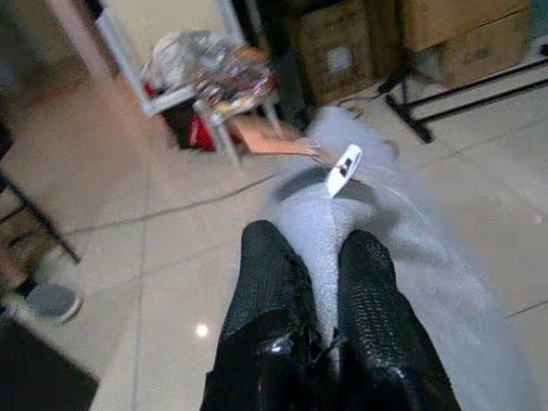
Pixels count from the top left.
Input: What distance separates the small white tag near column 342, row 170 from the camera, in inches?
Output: 4.2 in
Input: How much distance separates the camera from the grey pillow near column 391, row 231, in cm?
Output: 10.9 cm
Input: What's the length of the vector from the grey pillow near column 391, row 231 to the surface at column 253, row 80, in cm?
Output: 127.4 cm
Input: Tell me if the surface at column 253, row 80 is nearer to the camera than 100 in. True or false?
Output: True
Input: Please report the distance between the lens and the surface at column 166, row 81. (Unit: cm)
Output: 162.4 cm
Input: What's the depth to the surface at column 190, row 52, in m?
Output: 1.325 m
